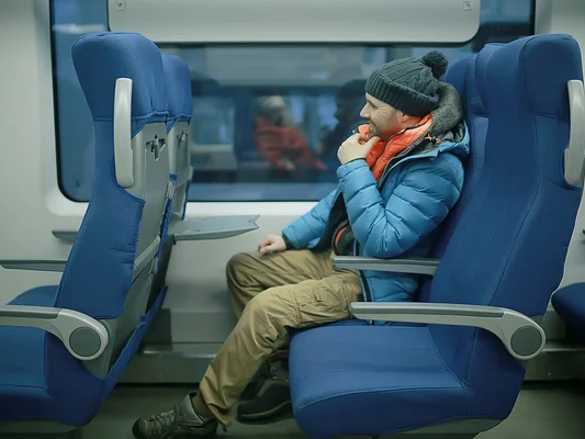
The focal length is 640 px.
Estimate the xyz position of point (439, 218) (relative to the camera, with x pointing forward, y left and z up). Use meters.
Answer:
(2.06, -0.47, 0.00)

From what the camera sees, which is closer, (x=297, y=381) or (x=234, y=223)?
(x=297, y=381)

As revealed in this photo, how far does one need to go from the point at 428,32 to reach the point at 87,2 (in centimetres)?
150

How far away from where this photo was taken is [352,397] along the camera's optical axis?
1562mm

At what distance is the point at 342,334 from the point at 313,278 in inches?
23.0

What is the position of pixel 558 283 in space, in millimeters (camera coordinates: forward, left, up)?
(1575, -649, -157)

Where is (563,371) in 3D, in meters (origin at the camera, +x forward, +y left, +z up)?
(2.90, -1.22, -0.69)

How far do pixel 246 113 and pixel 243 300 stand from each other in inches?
34.9

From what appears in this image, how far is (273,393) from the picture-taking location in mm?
2484

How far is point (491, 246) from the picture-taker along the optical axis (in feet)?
5.50

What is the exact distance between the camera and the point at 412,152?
2062 millimetres

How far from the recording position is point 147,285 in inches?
80.6

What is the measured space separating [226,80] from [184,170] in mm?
569

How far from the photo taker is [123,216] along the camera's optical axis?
60.0 inches

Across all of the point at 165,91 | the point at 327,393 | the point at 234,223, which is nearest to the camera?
the point at 327,393

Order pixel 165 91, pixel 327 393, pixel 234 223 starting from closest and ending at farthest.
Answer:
pixel 327 393 → pixel 165 91 → pixel 234 223

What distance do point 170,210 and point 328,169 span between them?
3.33 feet

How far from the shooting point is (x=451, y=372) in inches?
66.4

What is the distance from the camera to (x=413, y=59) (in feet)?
7.19

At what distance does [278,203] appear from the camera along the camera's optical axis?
117 inches

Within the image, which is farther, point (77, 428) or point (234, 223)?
point (234, 223)

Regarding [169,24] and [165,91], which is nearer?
[165,91]

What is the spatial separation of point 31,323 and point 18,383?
18 cm
